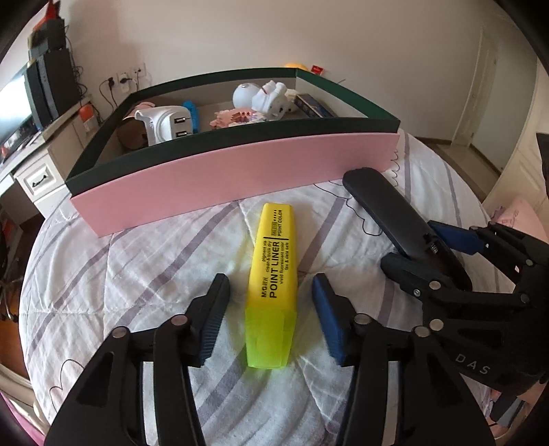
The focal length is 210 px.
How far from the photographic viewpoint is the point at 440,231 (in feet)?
0.414

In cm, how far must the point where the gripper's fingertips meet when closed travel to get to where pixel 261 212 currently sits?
4.4

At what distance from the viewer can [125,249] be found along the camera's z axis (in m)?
0.123

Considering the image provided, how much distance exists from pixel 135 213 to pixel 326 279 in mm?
133

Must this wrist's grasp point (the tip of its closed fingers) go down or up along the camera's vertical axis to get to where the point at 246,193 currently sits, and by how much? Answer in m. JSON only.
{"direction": "up", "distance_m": 0.058}

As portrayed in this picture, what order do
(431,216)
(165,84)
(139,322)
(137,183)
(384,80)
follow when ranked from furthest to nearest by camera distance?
(384,80), (165,84), (431,216), (137,183), (139,322)

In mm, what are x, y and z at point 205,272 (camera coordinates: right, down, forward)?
(-37, 27, 116)

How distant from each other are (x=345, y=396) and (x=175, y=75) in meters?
1.289

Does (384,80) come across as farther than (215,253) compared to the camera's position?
Yes

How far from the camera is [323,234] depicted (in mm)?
136

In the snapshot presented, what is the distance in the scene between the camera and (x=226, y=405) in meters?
0.071

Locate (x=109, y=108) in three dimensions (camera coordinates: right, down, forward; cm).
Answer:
(-89.0, -65.3, 78.9)

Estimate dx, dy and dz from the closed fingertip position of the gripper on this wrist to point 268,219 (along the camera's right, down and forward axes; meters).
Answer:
(0.000, -0.039, 0.000)

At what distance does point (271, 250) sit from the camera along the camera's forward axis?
114mm

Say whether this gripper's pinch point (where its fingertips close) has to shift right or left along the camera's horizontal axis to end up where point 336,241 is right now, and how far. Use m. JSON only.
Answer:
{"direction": "right", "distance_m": 0.044}

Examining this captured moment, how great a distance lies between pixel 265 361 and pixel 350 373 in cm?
4.4

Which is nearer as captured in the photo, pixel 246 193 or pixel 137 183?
pixel 137 183

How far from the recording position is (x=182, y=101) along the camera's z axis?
261 mm

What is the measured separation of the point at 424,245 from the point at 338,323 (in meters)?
0.093

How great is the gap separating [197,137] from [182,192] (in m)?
0.040

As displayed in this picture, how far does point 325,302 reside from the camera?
89 millimetres

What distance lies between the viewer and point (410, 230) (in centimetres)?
12.6

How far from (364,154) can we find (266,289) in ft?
0.448

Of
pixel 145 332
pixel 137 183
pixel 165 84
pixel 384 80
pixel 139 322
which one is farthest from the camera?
pixel 384 80

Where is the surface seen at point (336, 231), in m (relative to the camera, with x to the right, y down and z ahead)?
(0.046, 0.004, 0.138)

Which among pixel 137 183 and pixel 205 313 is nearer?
pixel 205 313

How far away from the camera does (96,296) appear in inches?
3.86
